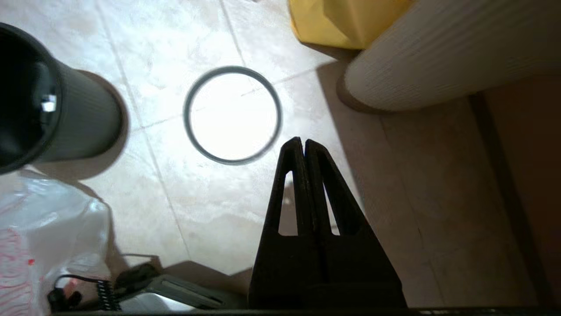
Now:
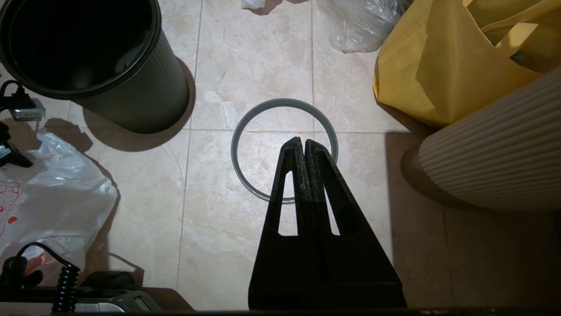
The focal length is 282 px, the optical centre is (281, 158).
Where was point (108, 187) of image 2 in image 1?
[97, 204]
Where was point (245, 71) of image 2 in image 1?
[168, 53]
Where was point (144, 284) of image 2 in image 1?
[163, 266]
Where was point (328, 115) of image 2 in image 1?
[261, 70]
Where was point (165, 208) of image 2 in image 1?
[152, 203]
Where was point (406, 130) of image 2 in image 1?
[333, 59]
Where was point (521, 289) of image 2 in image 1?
[452, 159]
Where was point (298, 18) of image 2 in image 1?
out of view
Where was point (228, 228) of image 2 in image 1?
[212, 198]
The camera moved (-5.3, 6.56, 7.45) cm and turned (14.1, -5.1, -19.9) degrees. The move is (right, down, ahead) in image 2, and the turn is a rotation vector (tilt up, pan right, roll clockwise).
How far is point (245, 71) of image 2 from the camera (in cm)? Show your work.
Match in image 1: (168, 53)
Lens distortion: small
Corrected for the turn = (168, 53) rotated by (-14.1, 5.1, 19.9) degrees = (229, 103)
Shift in y = 103 - 71 = 32 px
Pixels from centre = 103 - 158 = -55 px
Depth = (focal length * move down - pixels from centre * move ahead) / shift = (282 * 6.56 - (-55) * 7.45) / 32 = (1849.92 - (-409.75)) / 32 = 2259.67 / 32 = 70.6 cm
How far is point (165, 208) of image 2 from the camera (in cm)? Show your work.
Match in image 1: (152, 203)
Lens distortion: small
Corrected for the turn = (152, 203) rotated by (-14.1, 5.1, 19.9) degrees = (156, 229)
Shift in y = 229 - 208 = 21 px
Pixels from centre = 229 - 158 = 71 px
Depth = (focal length * move down - pixels from centre * move ahead) / shift = (282 * 6.56 - 71 * 7.45) / 21 = (1849.92 - 528.95) / 21 = 1320.97 / 21 = 62.9 cm
